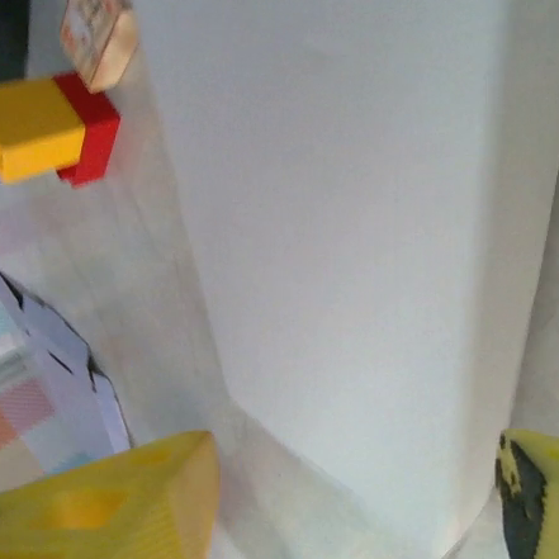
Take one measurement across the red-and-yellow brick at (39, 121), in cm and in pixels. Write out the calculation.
Actual span ≈ 4.5 cm
Edge pixels: (33, 78), (47, 173)
Span in the image = √((47 - 33)² + (173 - 78)²) = 96 px
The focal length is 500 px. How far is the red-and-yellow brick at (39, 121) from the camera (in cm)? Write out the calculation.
Depth = focal length × actual span / span in the image = 500 × 4.5 / 96 = 23.4 cm
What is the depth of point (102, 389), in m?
0.549
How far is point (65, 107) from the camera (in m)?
0.243
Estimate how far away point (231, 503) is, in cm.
45.6
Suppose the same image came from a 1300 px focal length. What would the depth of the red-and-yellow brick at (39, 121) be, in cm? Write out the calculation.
Depth = focal length × actual span / span in the image = 1300 × 4.5 / 96 = 60.9 cm
